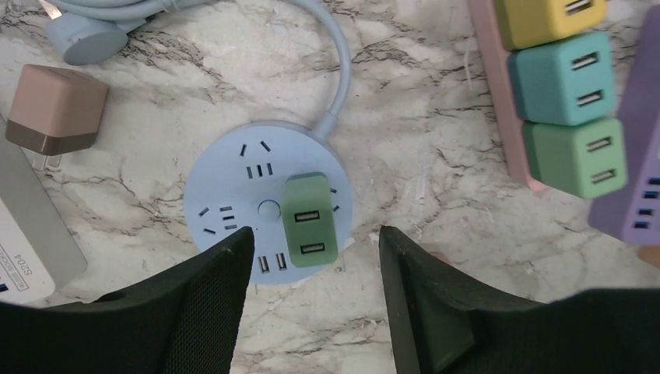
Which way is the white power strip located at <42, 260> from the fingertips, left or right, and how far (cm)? 18.2 to the left
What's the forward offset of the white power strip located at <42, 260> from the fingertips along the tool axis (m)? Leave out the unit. 0.025
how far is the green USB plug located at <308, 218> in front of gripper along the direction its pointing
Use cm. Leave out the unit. 1.8
